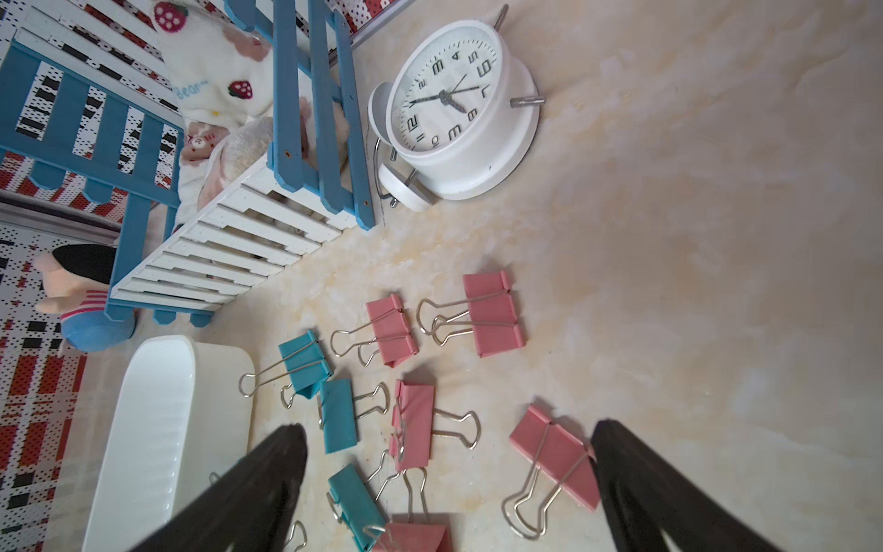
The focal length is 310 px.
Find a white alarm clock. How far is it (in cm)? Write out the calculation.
Pixel: (461, 129)
Endpoints: (419, 45), (521, 159)
Apparent span = sqrt((521 - 419)^2 + (159 - 45)^2) = 153 px
Actual span ≈ 11.5 cm
Depth = focal length * actual span / apparent span = 310 * 11.5 / 153 = 23.3 cm
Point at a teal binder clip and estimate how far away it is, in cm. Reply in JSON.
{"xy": [335, 397], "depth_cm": 25.5}
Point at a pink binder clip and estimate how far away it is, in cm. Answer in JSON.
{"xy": [495, 330], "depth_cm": 21.0}
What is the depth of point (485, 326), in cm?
21.1
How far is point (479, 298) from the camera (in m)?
0.21
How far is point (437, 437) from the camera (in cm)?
22.2
